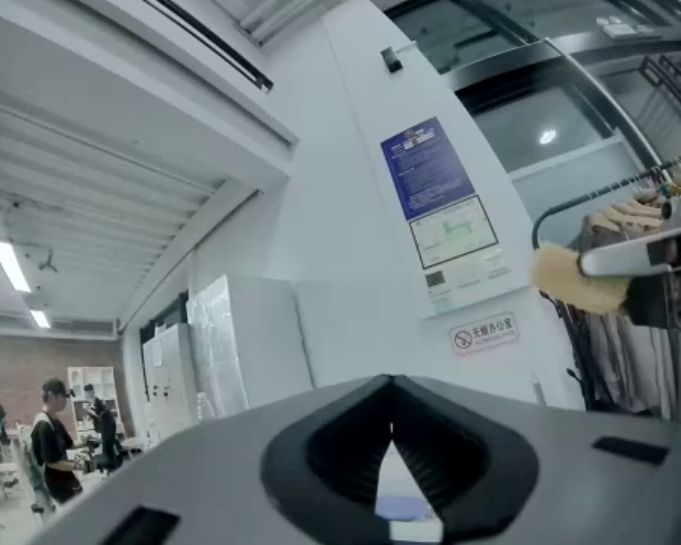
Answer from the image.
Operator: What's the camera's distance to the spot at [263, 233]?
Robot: Around 142.4 centimeters
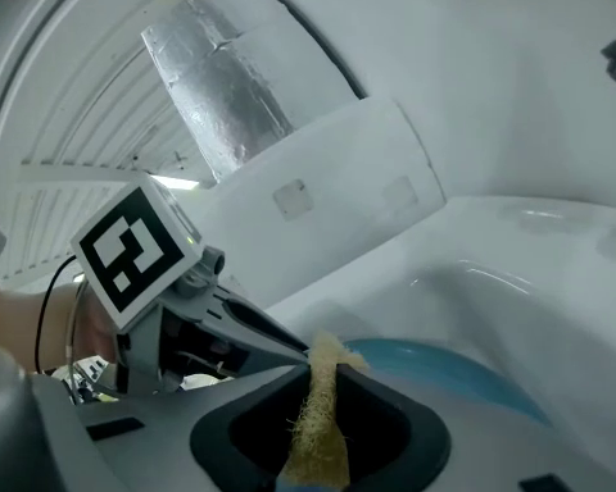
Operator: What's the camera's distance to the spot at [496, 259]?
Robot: Around 12.3 centimeters
